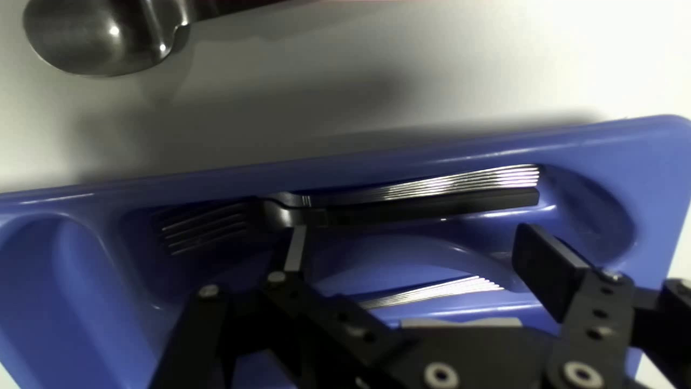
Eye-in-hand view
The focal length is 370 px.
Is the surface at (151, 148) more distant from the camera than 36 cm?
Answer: No.
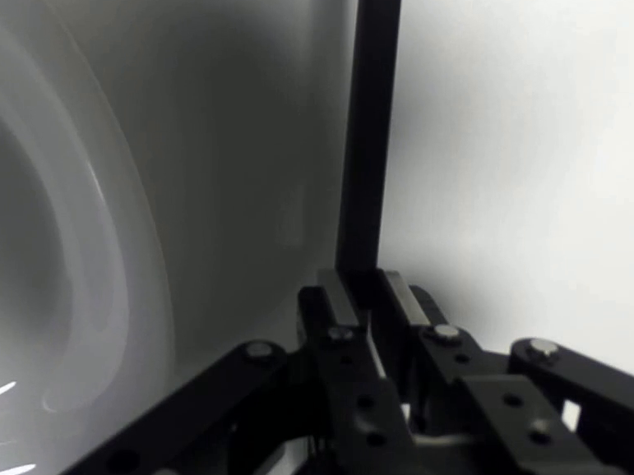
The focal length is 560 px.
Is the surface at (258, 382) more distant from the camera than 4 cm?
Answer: Yes.
